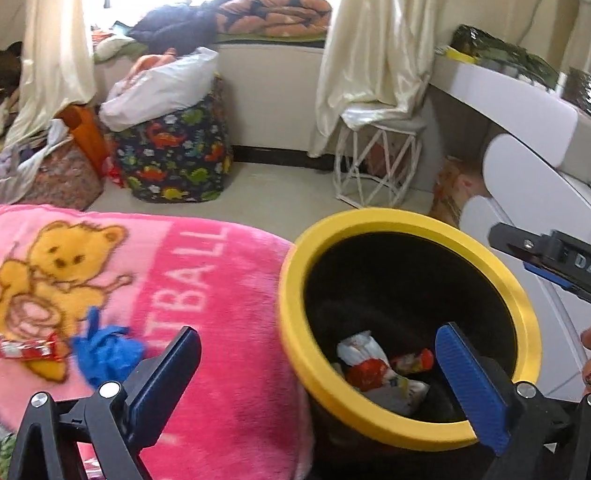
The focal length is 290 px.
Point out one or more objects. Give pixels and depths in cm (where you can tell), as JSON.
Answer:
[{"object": "blanket", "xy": [221, 351], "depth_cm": 21.7}, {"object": "red wrapper", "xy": [22, 348]}]

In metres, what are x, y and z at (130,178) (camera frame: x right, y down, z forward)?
(-0.724, -0.273, 1.097)

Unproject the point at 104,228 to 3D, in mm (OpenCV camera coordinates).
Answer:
(-240, -16, 305)

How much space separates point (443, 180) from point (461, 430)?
47.00 inches

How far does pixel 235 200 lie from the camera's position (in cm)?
125.5

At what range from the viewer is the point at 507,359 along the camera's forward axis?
0.218 metres

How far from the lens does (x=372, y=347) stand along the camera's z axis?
41.0 cm

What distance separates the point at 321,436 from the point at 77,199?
1.406 metres

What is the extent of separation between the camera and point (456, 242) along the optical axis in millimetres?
317

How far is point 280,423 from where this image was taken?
0.195 metres

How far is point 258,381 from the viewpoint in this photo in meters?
0.209

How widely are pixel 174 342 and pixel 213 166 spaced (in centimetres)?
116.0

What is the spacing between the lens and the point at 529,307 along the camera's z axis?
0.231 meters

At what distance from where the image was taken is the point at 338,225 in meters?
0.311

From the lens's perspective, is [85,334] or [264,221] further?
[264,221]

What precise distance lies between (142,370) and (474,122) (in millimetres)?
1569

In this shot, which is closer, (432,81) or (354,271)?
(354,271)

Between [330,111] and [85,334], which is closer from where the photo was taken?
[85,334]
